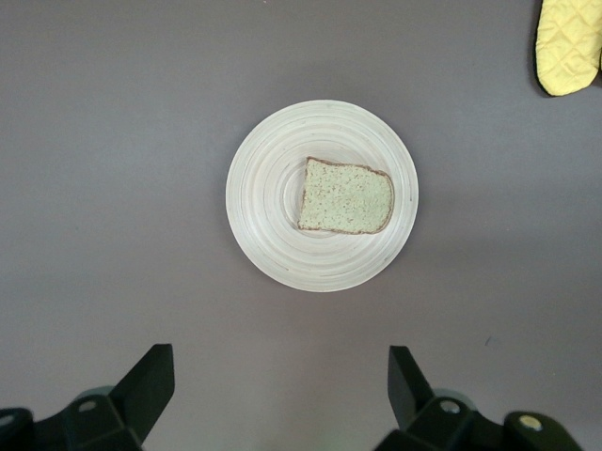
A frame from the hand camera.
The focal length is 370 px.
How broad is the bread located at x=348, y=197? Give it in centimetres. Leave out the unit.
14.2
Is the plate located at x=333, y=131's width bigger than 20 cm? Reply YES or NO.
YES.
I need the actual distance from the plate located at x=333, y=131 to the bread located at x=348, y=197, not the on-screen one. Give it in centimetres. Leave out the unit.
10.7
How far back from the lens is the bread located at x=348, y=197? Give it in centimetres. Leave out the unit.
57.8
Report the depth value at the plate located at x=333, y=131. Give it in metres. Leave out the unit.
0.569
